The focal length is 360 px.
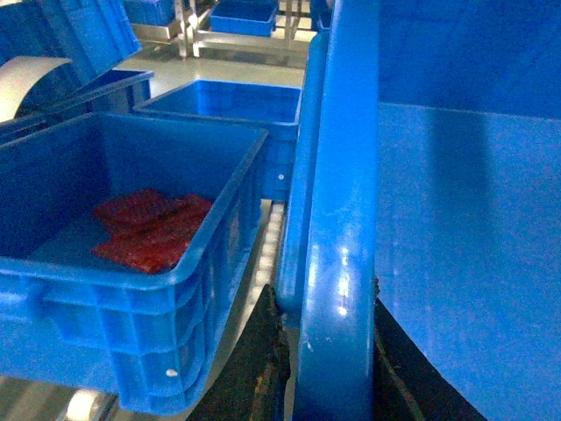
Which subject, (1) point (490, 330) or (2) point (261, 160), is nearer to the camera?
(1) point (490, 330)

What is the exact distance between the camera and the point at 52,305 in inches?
10.06

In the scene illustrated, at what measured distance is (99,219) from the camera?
58.1 cm

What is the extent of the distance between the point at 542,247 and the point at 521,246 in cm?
1.8

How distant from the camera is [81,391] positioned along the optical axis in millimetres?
341

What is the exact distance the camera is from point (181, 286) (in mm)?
257

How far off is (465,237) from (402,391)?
0.222 metres

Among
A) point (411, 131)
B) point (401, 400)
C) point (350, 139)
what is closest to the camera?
point (401, 400)

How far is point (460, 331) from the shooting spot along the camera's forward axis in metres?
0.230

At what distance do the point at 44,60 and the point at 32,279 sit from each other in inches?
21.78

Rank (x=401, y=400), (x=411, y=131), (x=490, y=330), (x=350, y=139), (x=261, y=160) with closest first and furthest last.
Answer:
(x=401, y=400), (x=350, y=139), (x=490, y=330), (x=411, y=131), (x=261, y=160)

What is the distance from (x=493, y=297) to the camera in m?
0.241

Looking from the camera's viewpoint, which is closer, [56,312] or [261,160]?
[56,312]

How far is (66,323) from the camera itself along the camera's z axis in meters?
0.264

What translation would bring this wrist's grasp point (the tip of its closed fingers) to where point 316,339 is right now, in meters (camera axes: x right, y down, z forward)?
(-0.004, 0.001, -0.029)

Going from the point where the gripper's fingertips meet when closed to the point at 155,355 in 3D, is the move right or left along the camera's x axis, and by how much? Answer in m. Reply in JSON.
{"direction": "left", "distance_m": 0.118}

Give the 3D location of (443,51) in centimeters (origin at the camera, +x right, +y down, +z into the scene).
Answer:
(11.5, -12.7, 26.8)

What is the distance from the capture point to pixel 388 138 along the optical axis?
294 mm

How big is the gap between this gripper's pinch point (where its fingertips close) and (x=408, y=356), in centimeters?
3.2

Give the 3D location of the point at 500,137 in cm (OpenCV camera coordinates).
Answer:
(17.4, -6.8, 29.7)

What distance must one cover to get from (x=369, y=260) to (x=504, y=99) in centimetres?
28.9

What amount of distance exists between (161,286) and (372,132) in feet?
0.636

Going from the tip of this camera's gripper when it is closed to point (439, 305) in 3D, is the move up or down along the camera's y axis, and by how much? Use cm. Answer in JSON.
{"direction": "down", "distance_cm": 3.5}

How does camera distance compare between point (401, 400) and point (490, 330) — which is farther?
point (490, 330)

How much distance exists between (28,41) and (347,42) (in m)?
0.772

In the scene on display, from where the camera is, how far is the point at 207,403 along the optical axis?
64 millimetres

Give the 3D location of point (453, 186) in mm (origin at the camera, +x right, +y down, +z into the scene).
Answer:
(128, -26, 279)
